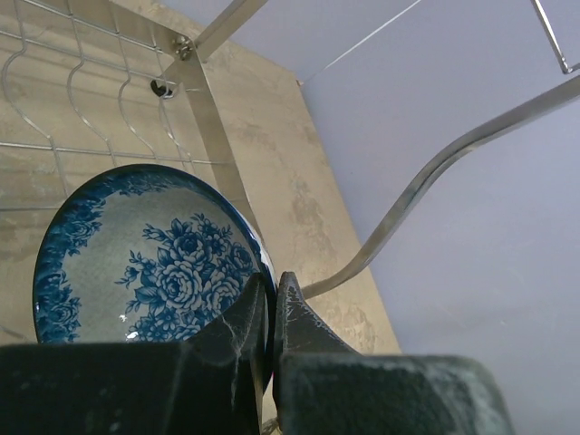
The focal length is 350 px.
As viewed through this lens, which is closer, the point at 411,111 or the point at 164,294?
the point at 164,294

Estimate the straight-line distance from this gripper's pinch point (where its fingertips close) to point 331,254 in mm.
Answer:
420

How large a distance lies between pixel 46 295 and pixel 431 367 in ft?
0.576

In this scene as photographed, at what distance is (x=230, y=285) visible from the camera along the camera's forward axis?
15.1cm

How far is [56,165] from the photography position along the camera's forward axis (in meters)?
0.270

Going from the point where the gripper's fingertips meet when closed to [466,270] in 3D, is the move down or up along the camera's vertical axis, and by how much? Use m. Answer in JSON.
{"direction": "down", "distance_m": 0.061}

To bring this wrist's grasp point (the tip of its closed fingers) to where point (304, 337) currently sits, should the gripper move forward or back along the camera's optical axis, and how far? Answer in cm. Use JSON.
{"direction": "back", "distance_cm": 6.8}

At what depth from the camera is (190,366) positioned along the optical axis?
37 millimetres

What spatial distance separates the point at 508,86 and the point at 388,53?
0.730ft

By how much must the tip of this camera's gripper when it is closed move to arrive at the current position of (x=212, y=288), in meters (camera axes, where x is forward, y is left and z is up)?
(0.006, 0.028, -0.005)

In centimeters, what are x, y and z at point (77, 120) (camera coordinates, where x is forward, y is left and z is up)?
(29.8, 18.5, 8.6)

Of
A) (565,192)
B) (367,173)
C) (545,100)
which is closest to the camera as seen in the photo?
(545,100)

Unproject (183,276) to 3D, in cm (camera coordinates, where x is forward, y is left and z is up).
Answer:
(15.8, 5.0, -2.5)

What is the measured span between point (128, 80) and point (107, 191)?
0.856 feet

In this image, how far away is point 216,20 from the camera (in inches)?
12.73

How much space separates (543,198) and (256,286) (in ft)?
1.913

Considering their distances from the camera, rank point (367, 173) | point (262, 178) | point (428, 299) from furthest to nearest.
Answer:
point (367, 173)
point (428, 299)
point (262, 178)

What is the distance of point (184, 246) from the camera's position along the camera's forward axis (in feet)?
0.508

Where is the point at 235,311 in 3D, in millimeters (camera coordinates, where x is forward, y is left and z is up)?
(98, 17, -25)

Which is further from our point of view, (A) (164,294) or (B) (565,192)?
(B) (565,192)

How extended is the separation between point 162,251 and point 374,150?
58.8cm

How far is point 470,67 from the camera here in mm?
592

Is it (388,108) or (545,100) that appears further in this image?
(388,108)

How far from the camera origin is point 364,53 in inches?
27.25

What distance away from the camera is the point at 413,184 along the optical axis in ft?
0.790

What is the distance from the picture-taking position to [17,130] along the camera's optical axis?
0.841 feet
